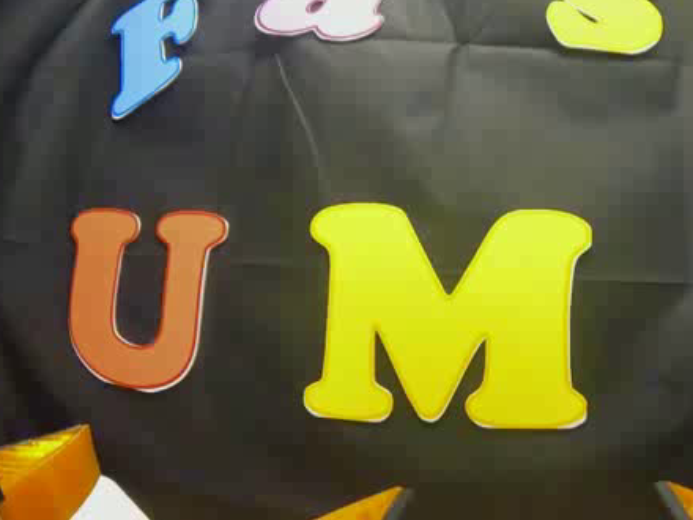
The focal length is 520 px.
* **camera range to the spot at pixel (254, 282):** 0.678 metres
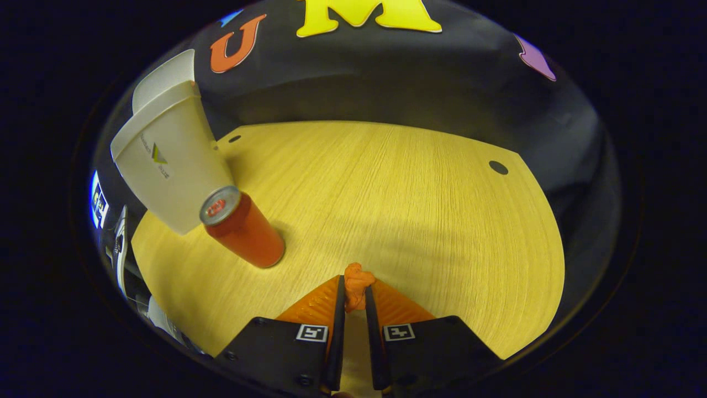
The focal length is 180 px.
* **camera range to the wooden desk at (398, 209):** 0.255 metres
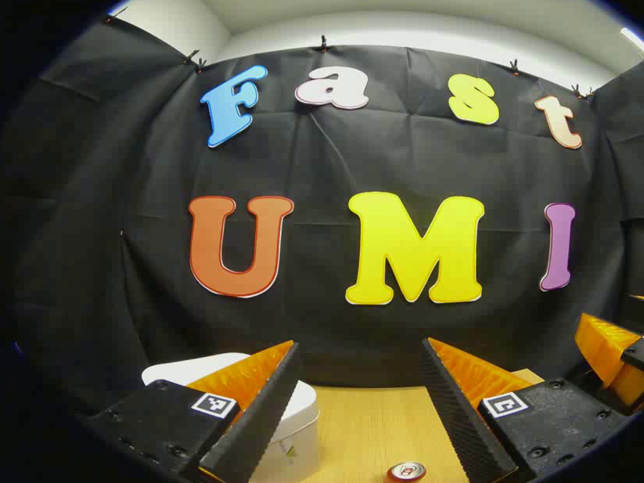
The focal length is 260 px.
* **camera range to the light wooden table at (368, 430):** 0.409 metres
